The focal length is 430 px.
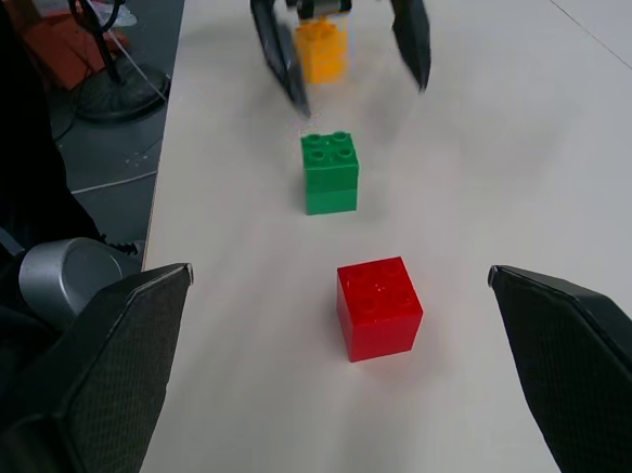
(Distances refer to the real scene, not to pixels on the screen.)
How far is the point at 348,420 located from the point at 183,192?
0.577 ft

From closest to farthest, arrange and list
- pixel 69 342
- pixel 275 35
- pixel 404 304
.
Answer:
1. pixel 69 342
2. pixel 404 304
3. pixel 275 35

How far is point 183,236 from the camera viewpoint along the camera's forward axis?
0.833 ft

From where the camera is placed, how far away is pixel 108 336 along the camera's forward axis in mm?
62

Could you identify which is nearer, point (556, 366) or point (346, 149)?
point (556, 366)

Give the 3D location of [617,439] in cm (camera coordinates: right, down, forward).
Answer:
(4.4, 3.0, 6.2)

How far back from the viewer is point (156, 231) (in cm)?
25.8

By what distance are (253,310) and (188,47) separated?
0.297 metres

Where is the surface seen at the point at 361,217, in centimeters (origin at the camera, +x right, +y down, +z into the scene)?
(2.8, -1.2, 26.1)

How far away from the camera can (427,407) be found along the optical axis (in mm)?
186

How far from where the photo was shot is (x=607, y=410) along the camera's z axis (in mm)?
63

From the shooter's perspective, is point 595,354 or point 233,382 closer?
point 595,354

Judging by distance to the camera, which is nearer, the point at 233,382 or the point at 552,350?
the point at 552,350

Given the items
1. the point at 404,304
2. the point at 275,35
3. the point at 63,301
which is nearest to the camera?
the point at 404,304

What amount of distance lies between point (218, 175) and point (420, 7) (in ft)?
0.529

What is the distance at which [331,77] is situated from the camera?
1.131ft

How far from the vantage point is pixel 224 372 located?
201mm

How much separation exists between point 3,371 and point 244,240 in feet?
0.618

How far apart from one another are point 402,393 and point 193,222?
155 mm

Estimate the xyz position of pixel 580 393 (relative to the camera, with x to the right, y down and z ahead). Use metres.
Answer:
(0.043, 0.026, 0.069)

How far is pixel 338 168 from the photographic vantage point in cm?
23.0

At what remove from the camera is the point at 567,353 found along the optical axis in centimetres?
7.2

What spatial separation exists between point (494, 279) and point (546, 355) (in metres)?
0.025
